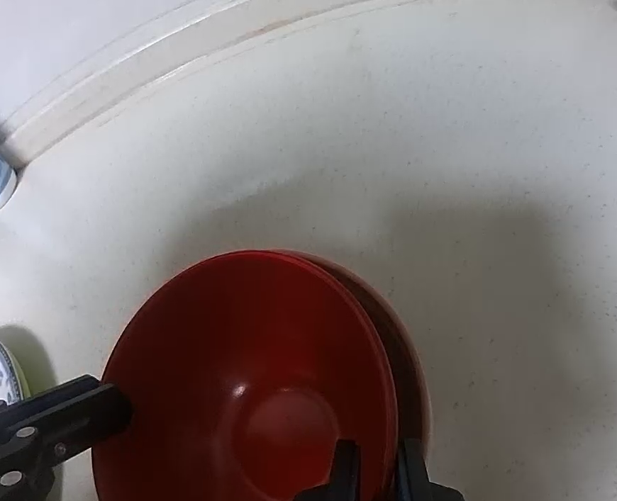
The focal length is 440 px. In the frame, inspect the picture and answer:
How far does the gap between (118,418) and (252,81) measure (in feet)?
0.947

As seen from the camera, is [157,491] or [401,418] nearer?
[401,418]

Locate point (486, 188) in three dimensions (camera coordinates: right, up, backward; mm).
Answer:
(95, 37, -225)

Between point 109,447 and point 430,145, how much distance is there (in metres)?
0.228

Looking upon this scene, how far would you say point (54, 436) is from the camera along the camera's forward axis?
0.113 meters

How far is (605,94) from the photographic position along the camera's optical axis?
24.2cm

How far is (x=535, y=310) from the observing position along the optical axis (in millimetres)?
181

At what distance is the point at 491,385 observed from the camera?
170 mm

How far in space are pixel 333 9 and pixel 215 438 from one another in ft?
1.265

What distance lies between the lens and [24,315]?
0.966 ft

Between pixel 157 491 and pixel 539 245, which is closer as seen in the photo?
pixel 157 491

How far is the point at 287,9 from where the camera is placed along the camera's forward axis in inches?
14.81

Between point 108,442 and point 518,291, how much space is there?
7.32 inches

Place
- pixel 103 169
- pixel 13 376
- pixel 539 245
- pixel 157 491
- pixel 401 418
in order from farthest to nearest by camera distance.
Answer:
pixel 103 169
pixel 13 376
pixel 539 245
pixel 157 491
pixel 401 418

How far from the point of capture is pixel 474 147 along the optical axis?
243 millimetres

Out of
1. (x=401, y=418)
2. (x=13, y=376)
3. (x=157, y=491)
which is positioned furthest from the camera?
(x=13, y=376)

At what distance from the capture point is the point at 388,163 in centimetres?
25.3

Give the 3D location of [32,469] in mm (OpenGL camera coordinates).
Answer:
(-82, -56, -95)

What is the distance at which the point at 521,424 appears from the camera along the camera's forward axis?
0.157 metres

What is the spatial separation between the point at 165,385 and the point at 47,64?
393mm

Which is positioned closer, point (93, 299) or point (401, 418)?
point (401, 418)

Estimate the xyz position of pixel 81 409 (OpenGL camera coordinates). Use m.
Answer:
(-0.076, -0.047, -0.123)
